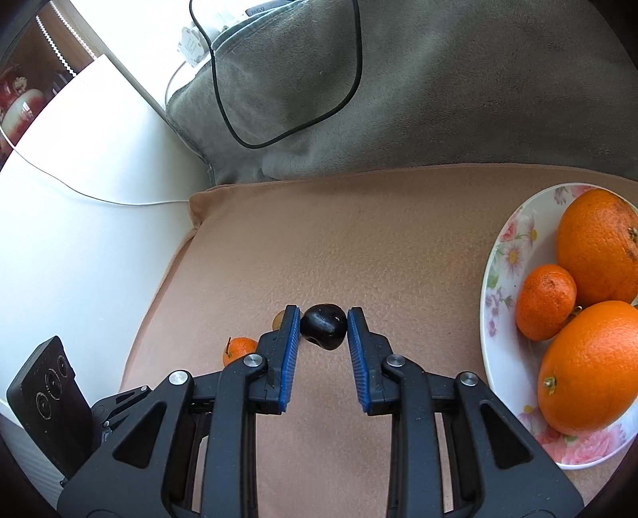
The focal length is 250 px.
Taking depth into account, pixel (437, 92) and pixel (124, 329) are 49.6 cm apart.
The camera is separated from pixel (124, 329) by 29.6 cm.
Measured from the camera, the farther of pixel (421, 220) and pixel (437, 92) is pixel (421, 220).
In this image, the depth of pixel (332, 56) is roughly 14.3 cm.
